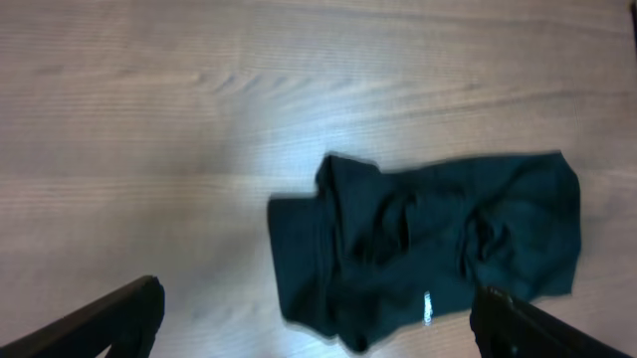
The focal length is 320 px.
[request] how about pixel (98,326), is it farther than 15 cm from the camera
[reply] Nope.
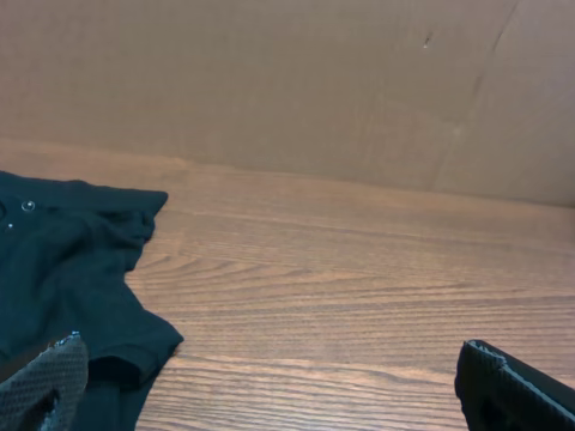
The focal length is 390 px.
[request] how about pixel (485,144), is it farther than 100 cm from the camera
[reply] Nope.
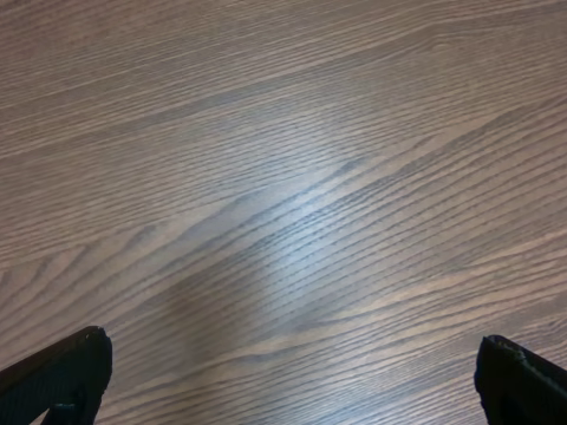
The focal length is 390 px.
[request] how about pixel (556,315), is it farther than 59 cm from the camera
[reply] Nope.
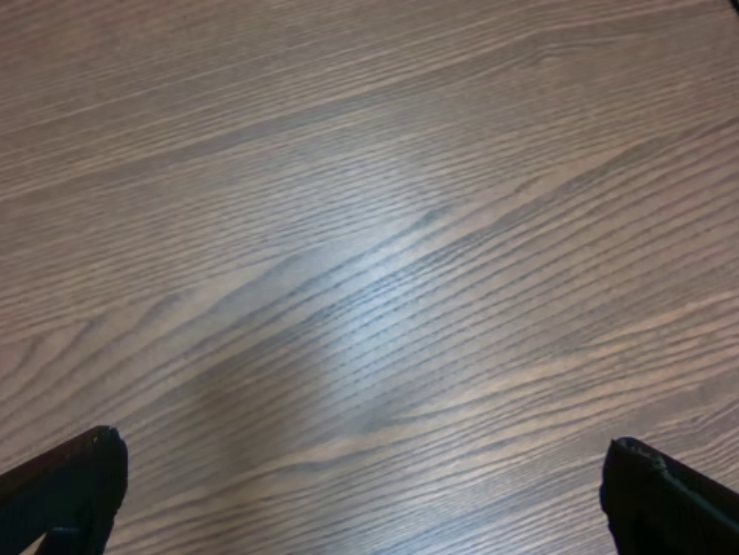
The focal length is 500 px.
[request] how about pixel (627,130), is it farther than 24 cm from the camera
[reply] Yep.
